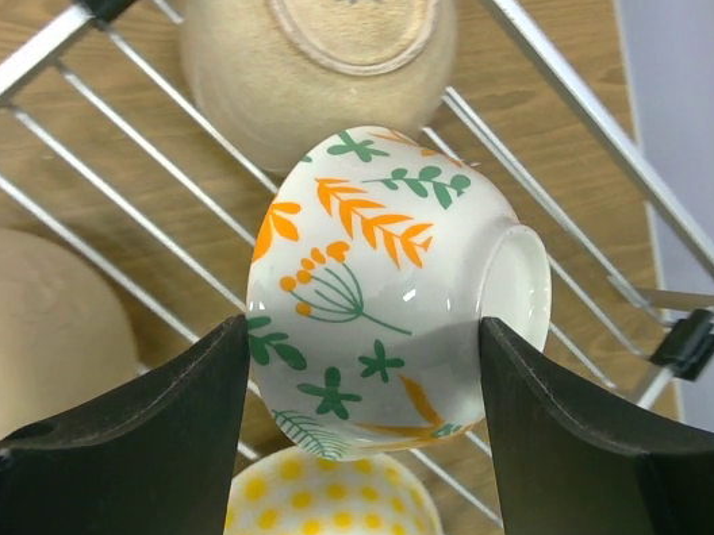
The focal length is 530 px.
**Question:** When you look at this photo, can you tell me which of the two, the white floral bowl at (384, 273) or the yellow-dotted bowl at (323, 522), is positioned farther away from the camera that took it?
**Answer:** the yellow-dotted bowl

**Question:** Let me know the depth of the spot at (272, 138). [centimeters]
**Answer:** 20.1 cm

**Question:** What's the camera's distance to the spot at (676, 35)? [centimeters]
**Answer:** 33.8 cm

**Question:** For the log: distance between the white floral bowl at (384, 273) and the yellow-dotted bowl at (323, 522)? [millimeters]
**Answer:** 115 mm

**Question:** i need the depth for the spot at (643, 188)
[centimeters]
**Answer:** 22.9 cm

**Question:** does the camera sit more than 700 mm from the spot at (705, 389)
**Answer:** no

